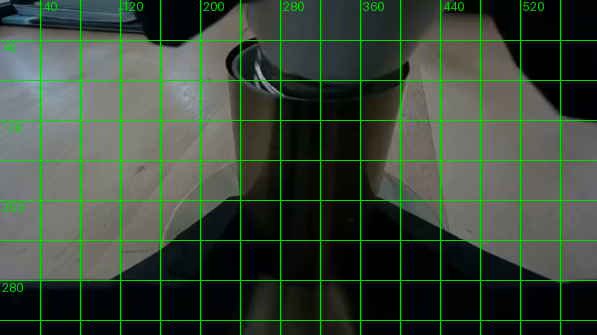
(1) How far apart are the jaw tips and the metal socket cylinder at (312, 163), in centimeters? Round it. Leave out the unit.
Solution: 4
